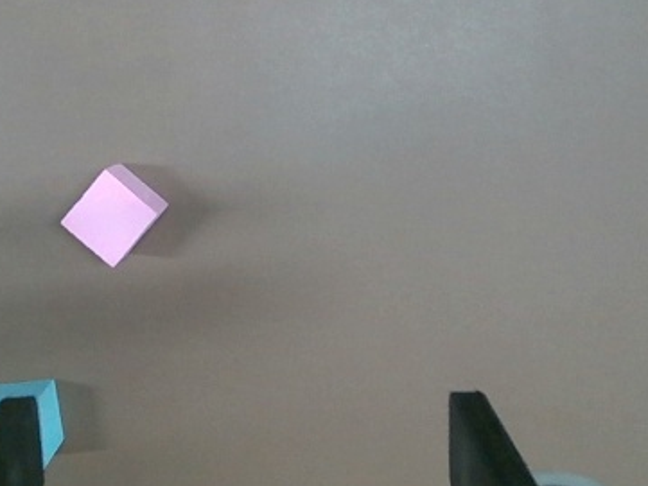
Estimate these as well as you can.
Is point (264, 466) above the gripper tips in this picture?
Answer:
no
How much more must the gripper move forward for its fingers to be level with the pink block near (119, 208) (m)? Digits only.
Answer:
0.421
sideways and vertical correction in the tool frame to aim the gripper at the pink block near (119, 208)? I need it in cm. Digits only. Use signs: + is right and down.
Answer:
(-13.2, 3.9)
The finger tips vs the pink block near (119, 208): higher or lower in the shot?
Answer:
lower
